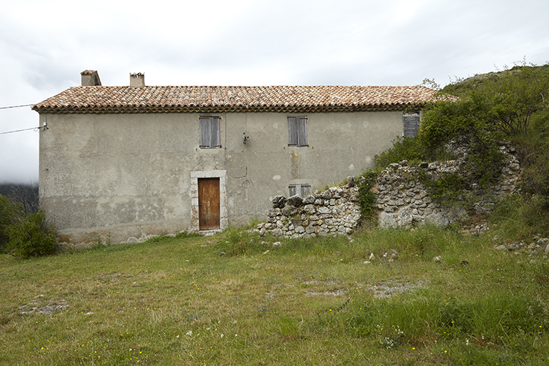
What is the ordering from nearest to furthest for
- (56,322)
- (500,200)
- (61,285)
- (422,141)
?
(56,322), (61,285), (500,200), (422,141)

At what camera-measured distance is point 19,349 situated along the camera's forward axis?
3.60 meters

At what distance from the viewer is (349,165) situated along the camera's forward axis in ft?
45.5

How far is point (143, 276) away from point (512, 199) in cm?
840

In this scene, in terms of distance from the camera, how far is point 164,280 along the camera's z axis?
646 centimetres

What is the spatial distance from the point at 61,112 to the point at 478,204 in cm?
1407

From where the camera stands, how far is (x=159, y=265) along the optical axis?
26.8 ft

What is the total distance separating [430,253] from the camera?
6777mm

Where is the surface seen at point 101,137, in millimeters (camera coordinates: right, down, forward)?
(-6623, -1734, 13023)

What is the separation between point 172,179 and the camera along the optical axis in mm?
13180

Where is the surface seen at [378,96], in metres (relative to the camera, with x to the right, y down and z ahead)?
(4.44, -3.68, 14.55)

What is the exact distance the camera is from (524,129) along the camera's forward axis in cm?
895

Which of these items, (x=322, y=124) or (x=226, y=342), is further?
(x=322, y=124)

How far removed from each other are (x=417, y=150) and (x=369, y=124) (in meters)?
2.57

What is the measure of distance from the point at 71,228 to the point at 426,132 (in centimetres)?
1241

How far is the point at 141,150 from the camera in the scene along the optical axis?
13148 mm

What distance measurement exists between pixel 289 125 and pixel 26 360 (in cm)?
1163

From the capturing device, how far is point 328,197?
9250 mm

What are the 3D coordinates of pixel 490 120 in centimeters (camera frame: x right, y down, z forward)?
(550, -160, 870)

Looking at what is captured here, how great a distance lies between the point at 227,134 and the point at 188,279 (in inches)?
317

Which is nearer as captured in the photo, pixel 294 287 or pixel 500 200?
pixel 294 287

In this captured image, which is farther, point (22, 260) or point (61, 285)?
point (22, 260)

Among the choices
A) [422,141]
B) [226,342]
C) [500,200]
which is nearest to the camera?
[226,342]
